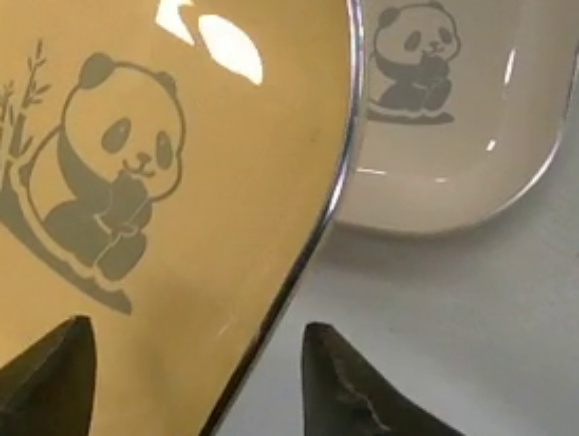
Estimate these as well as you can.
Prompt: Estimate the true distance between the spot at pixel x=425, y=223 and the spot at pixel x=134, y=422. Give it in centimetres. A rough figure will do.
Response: 18 centimeters

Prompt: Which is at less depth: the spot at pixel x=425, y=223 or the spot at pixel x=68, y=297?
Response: The spot at pixel x=68, y=297

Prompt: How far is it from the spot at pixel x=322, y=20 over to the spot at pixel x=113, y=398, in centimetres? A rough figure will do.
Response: 8 centimeters

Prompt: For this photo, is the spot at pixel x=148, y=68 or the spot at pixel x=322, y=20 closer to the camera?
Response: The spot at pixel x=322, y=20

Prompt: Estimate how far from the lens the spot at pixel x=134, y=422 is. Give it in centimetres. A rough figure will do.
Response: 16 centimeters

